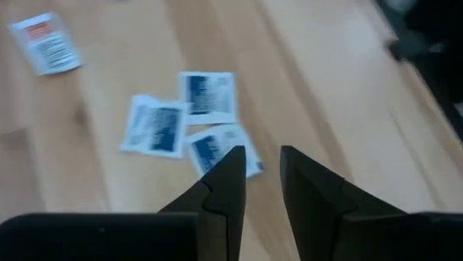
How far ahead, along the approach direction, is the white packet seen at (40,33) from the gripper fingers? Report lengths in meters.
Approx. 0.145 meters.
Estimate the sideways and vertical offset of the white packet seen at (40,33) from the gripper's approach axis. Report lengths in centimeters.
Left 18.3 centimeters / up 4.0 centimeters.
